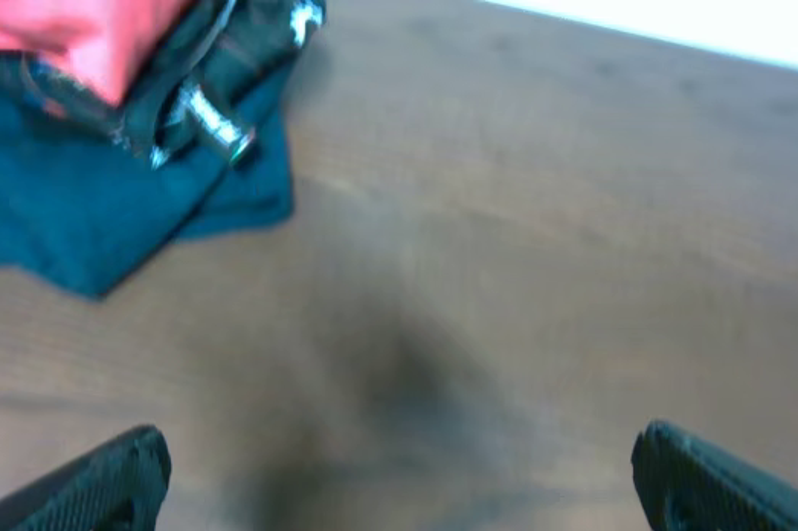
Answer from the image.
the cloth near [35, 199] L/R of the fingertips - Left
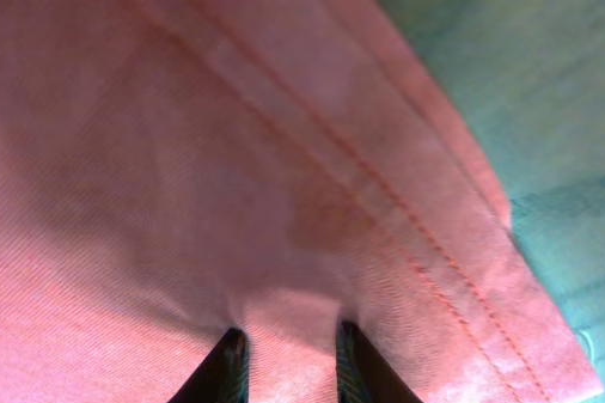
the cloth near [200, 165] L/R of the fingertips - Left
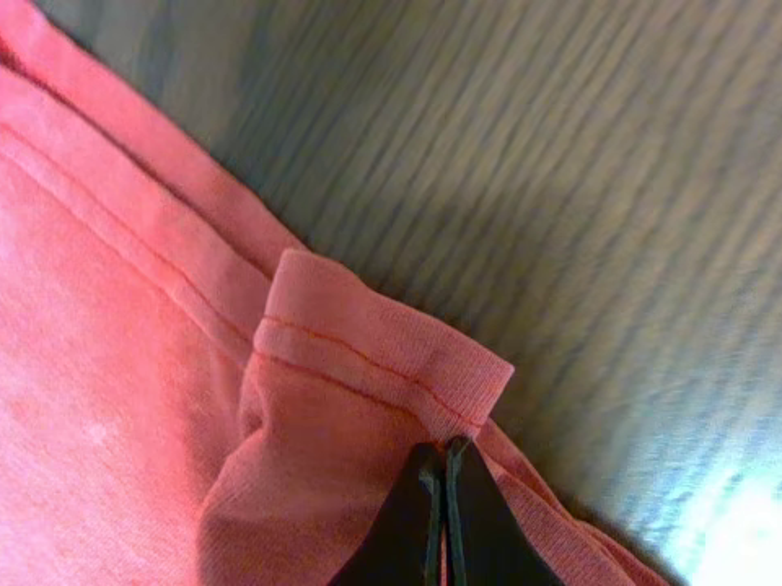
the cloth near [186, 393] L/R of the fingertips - Left
